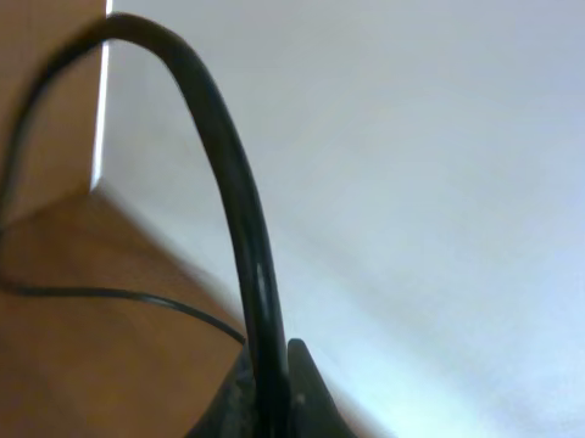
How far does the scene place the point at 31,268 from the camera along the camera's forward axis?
316 mm

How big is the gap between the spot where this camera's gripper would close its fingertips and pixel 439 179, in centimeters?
16.6

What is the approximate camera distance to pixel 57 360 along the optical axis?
11.14 inches

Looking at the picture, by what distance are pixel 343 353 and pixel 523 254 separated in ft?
0.597

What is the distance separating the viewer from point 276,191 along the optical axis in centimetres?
29.4

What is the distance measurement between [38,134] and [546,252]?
1.243 ft

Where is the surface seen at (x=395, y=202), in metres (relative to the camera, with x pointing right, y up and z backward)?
(0.064, 0.010, -0.247)

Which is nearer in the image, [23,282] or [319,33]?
[319,33]

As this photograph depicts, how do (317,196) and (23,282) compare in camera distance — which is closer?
(317,196)

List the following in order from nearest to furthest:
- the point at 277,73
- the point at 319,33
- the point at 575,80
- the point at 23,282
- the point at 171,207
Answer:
the point at 575,80 < the point at 319,33 < the point at 277,73 < the point at 23,282 < the point at 171,207

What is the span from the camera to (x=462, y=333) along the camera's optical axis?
271mm

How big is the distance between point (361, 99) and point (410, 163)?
0.152ft

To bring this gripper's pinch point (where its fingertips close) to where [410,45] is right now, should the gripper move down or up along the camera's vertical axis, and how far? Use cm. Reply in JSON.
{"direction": "up", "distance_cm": 12.1}

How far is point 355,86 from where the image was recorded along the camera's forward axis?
0.224 meters

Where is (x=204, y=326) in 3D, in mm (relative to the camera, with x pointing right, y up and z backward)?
(-78, -95, -345)

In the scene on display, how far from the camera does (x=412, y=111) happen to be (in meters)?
0.214

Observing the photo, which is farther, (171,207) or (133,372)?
(171,207)

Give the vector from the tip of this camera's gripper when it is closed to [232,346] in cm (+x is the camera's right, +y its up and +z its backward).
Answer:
(-4.9, -7.7, -24.9)

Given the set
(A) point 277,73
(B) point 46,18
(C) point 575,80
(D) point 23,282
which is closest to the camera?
(C) point 575,80

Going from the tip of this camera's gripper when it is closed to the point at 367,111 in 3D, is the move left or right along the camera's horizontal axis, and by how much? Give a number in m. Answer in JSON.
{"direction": "right", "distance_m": 0.046}

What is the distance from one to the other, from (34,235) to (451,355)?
351 mm

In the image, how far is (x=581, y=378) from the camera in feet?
0.792

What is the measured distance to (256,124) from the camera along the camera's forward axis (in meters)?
0.273

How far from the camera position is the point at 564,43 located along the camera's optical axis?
0.168 m

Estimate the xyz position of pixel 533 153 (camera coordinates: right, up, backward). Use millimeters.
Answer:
(118, 32, -195)

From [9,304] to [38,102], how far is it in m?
0.159

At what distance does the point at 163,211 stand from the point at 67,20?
0.176 metres
